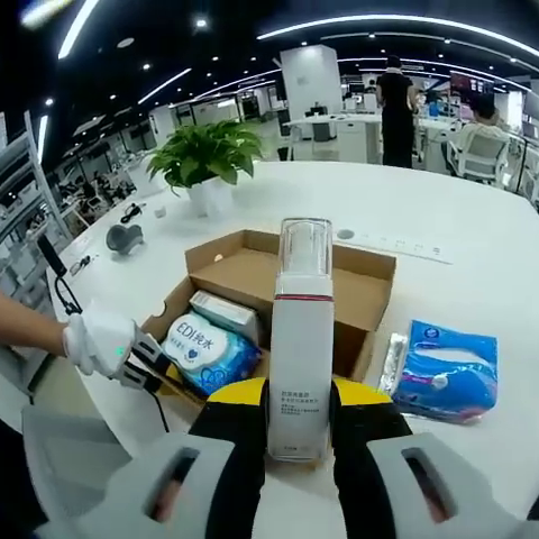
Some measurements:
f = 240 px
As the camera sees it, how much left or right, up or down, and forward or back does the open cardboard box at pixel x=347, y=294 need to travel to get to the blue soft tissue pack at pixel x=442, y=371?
right: 8.8 centimetres / down: 7.7 centimetres / back: 10.7 centimetres
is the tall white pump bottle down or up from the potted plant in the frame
down
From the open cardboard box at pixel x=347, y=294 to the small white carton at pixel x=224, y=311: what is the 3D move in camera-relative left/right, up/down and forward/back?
left: 16.9 centimetres / down: 2.5 centimetres / forward: 1.0 centimetres
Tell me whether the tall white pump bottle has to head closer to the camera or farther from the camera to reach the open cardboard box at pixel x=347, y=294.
farther
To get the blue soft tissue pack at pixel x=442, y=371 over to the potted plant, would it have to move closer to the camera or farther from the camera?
farther
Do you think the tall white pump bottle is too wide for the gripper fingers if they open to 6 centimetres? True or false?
false
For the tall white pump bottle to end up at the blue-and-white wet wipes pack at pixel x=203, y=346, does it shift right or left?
left
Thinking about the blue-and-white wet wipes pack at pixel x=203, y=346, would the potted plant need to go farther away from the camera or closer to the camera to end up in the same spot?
closer
